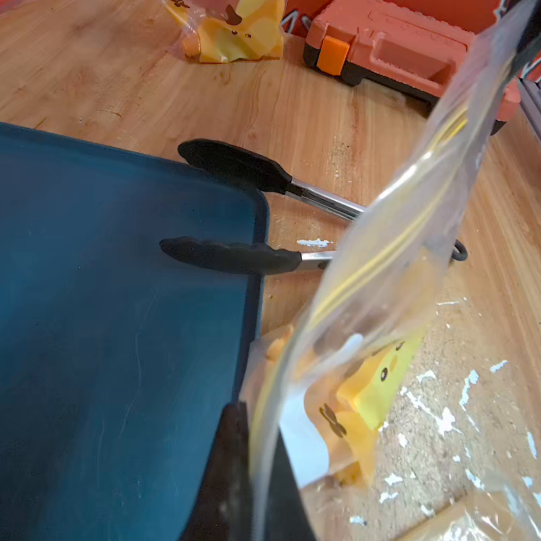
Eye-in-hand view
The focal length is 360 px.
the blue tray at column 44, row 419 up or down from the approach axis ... down
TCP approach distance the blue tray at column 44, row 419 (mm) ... 59
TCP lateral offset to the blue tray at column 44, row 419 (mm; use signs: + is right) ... -109
